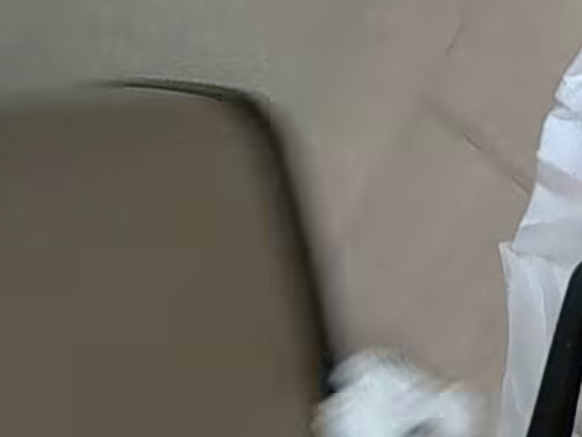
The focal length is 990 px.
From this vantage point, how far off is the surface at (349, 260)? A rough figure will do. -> approximately 36 cm
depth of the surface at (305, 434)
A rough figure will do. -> approximately 37 cm
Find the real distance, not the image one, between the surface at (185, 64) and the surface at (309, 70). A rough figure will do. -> approximately 6 cm
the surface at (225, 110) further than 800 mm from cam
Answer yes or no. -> no
